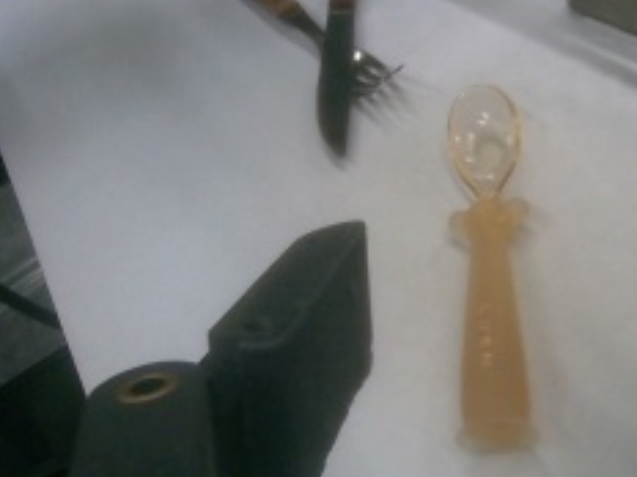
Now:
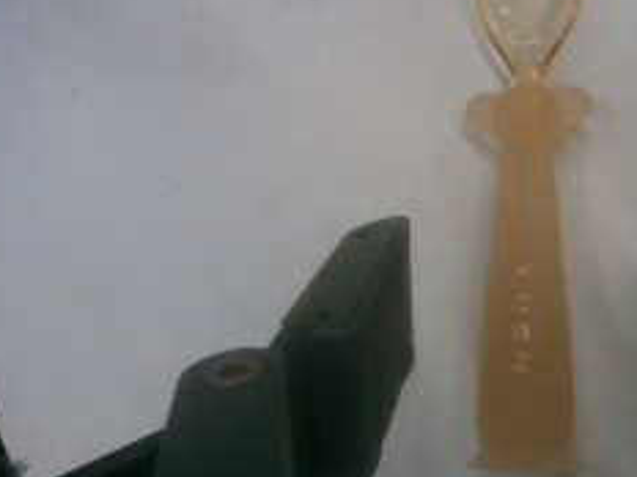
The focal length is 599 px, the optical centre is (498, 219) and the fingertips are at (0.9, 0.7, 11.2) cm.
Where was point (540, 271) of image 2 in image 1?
[498, 306]
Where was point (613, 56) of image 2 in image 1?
[546, 182]
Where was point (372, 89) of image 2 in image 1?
[383, 220]
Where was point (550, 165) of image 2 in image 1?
[505, 248]
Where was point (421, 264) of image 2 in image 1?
[420, 327]
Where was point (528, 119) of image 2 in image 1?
[487, 221]
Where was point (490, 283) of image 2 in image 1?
[466, 325]
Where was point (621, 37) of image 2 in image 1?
[550, 168]
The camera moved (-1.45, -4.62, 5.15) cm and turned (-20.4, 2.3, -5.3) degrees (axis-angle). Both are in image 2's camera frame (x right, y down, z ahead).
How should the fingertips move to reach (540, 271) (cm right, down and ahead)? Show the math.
Match in image 1: (498, 306)
Lens distortion: small
With the camera's turn undone = (498, 306) rotated by (20.4, -2.3, 5.3) degrees = (475, 89)
Disparity in y = 89 − 271 = -182 px
Pixels from centre = 89 − 219 = -130 px
Depth = (focal length × move down − pixels from centre × move ahead) ÷ disparity = (599 × (-4.62) − (-130) × 5.15) ÷ (-182) = (-2767.38 − (-669.5)) ÷ (-182) = -2097.88 ÷ (-182) = 11.5 cm
Right of the camera = (x − centre x) × depth ÷ focal length = (540 − 498) × 11.5 ÷ 599 = 0.8 cm
Down from the camera = (y − centre y) × depth ÷ focal length = (271 − 219) × 11.5 ÷ 599 = 1.0 cm
From the fingertips = (right, down, depth) − fingertips = (0.8, 1.0, 11.5) − (0.9, 0.7, 11.2) = (-0.1, 0.3, 0.3) cm
Would closing now pinch that exact spot? yes
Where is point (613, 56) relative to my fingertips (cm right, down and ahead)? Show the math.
Match in image 1: (546, 182)
Lens distortion: small
With the camera's turn undone = (546, 182) rotated by (20.4, -2.3, 5.3) degrees = (539, -42)
Disparity in y = -42 − 56 = -98 px
Pixels from centre = -42 − 219 = -261 px
Depth = (focal length × move down − pixels from centre × move ahead) ÷ disparity = (599 × (-4.62) − (-261) × 5.15) ÷ (-98) = (-2767.38 − (-1344.15)) ÷ (-98) = -1423.23 ÷ (-98) = 14.5 cm
Right of the camera = (x − centre x) × depth ÷ focal length = (613 − 498) × 14.5 ÷ 599 = 2.8 cm
Down from the camera = (y − centre y) × depth ÷ focal length = (56 − 219) × 14.5 ÷ 599 = -3.9 cm
From the fingertips = (right, down, depth) − fingertips = (2.8, -3.9, 14.5) − (0.9, 0.7, 11.2) = (1.9, -4.6, 3.3) cm
Would closing now pinch that exact spot? no
